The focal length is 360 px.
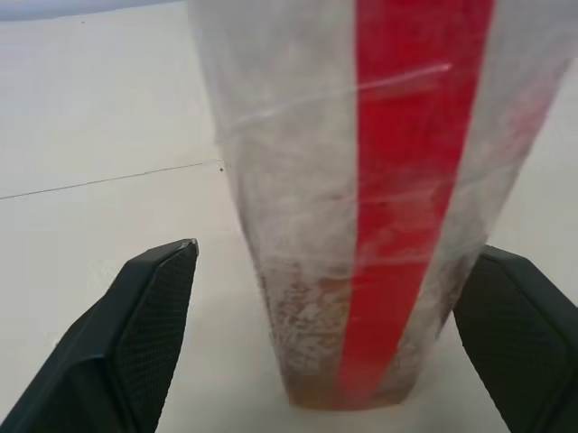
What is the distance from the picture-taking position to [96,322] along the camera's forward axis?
0.060m

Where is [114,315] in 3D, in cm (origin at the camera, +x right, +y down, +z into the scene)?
(-3.0, 1.7, 6.1)

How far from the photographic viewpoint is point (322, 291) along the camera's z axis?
0.071m

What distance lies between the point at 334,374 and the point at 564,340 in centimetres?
4.7

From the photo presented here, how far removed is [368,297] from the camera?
0.221 ft

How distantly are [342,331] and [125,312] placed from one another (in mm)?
42

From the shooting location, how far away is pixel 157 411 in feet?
0.229

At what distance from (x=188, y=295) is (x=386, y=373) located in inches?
2.04

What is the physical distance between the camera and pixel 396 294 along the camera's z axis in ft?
0.225

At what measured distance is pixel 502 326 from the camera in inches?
2.83

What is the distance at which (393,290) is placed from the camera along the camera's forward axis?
0.068 metres

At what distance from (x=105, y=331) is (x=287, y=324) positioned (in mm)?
38

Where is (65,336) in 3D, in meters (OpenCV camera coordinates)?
(-0.038, 0.020, 0.060)

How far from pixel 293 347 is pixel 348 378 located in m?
0.015

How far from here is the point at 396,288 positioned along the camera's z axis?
68 mm

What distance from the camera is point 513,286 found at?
6.9 centimetres

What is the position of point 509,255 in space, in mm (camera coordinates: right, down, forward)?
(48, 8, 76)

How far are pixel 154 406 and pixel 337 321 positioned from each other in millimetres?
39
